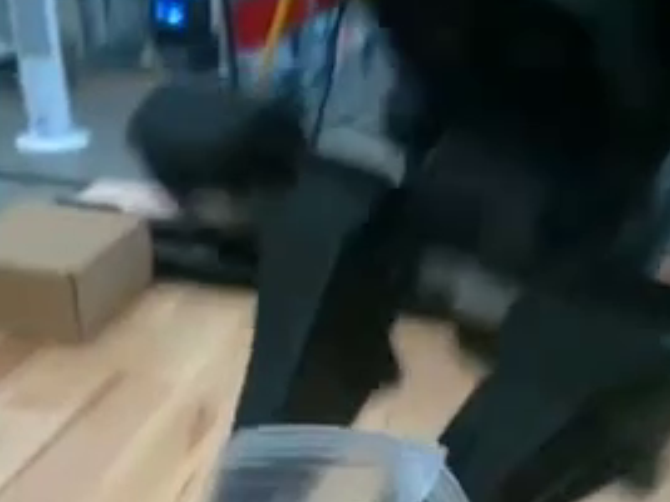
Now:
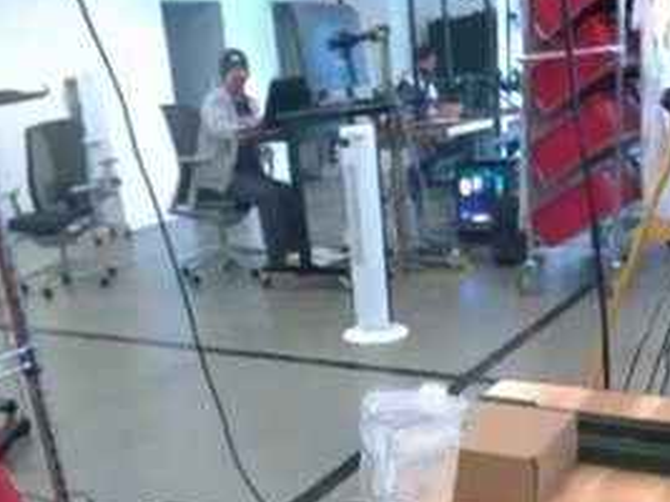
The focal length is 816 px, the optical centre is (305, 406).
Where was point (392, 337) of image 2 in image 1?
[74, 147]
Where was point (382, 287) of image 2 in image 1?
[60, 87]
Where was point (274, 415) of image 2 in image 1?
out of view
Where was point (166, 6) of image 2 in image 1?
out of view
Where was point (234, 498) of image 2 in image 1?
out of view
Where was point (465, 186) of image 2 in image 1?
out of view
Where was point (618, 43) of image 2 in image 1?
out of view
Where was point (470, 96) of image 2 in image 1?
out of view
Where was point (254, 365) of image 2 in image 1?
out of view
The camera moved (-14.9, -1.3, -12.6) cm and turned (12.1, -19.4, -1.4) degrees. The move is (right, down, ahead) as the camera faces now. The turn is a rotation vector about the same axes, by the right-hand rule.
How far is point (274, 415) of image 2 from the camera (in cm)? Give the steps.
Match in image 1: out of view, so can't triangulate
Depth by eye: about 299.5 cm
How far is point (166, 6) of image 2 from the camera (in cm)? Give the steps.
Match in image 1: out of view, so can't triangulate
Depth by eye: about 516.5 cm
